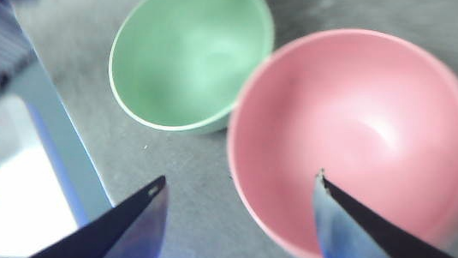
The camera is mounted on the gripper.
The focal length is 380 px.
Input: Left/right offset of the green bowl at (186, 51) with respect to the end effector, in millimetres?
Output: left by 57 millimeters
Input: Sideways move to line up with the red bowl at (359, 104), please. [millimetres]
Output: right by 96 millimeters
Input: The red bowl at (359, 104): still ahead of the fingertips after they advance 77 millimeters in the direction they face? Reply YES or NO.
Output: YES
Input: What is the remaining forward travel for the fingers to reach the green bowl at (186, 51), in millimetres?
Output: approximately 285 millimeters
